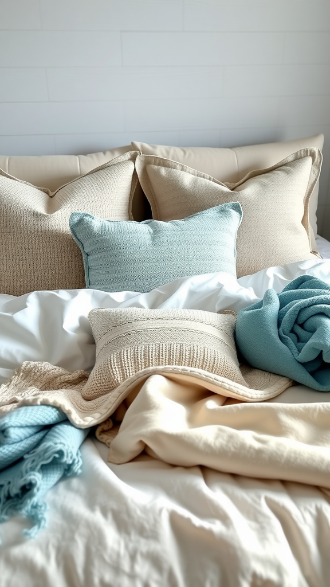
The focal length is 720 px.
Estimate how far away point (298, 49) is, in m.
2.769
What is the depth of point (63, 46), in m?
2.538
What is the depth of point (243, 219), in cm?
234.0
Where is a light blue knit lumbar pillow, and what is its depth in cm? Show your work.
Location: (156, 247)
Edges: (83, 255), (235, 239)
Apparent span = √((235 - 83)² + (255 - 239)²) = 153 px
Real span ≈ 45.0 cm
Distance from the camera = focal length · real span / apparent span = 720 · 45.0 / 153 = 211.8 cm
